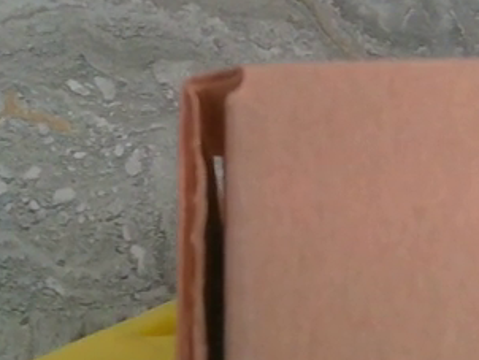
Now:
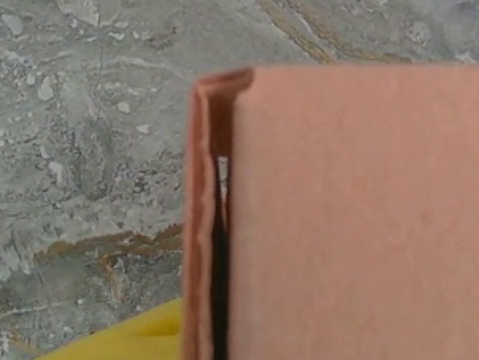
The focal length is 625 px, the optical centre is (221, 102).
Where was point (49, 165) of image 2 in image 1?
[131, 249]
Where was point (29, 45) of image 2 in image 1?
[120, 112]
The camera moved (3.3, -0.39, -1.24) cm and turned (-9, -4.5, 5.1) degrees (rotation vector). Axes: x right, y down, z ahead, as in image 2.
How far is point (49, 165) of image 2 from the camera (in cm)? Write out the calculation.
Match in image 1: (131, 249)
Lens distortion: small
With the camera's turn undone = (131, 249) rotated by (9, 4.5, -5.1) degrees = (191, 153)
Parallax in x = 191 − 49 = 142 px
Pixels from centre = 191 − 221 = -30 px
Depth = (focal length × move right − pixels from centre × move ahead) ÷ parallax = (625 × 3.3 − (-30) × (-1.24)) ÷ 142 = (2062.5 − 37.2) ÷ 142 = 2025.3 ÷ 142 = 14.3 cm
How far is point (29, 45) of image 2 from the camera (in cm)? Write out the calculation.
Match in image 1: (120, 112)
Lens distortion: small
With the camera's turn undone = (120, 112) rotated by (9, 4.5, -5.1) degrees = (166, 20)
Parallax in x = 166 − 29 = 137 px
Pixels from centre = 166 − 221 = -55 px
Depth = (focal length × move right − pixels from centre × move ahead) ÷ parallax = (625 × 3.3 − (-55) × (-1.24)) ÷ 137 = (2062.5 − 68.2) ÷ 137 = 1994.3 ÷ 137 = 14.6 cm
